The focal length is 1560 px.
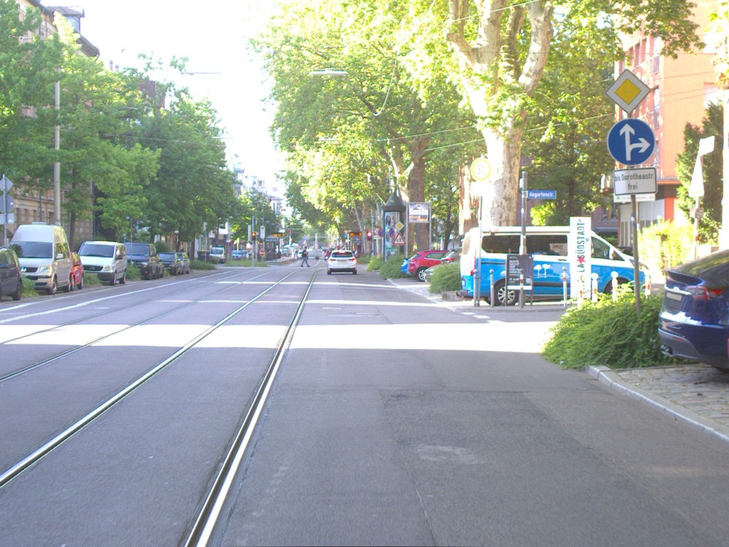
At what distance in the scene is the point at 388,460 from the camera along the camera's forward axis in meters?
11.1

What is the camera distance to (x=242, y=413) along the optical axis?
1436 cm

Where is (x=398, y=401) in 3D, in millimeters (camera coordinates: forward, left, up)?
(15553, -336, -1265)

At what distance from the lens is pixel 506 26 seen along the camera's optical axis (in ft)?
170

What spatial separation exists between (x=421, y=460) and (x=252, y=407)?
13.0 ft

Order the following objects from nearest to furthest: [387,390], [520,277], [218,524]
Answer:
[218,524], [387,390], [520,277]

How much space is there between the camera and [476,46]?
52216mm

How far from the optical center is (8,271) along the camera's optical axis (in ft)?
148

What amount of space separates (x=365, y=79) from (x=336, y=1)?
27112 mm

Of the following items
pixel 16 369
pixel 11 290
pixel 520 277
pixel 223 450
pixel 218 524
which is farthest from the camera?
pixel 11 290

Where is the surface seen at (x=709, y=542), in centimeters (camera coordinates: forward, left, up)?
(842, -186, -144)

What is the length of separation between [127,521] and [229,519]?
0.60 m

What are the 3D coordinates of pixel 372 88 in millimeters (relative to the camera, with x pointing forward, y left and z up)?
(79336, -379, 9336)

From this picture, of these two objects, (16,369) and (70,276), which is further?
(70,276)

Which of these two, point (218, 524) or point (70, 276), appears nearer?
point (218, 524)

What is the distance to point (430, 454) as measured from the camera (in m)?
11.5

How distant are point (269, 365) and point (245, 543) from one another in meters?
11.7

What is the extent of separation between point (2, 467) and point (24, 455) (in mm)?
703

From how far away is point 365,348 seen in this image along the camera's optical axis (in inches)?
903

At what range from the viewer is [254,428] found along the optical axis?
43.4 ft

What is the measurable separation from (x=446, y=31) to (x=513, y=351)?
30.7 meters

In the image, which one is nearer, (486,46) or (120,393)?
(120,393)

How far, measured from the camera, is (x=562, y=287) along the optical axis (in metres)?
40.2
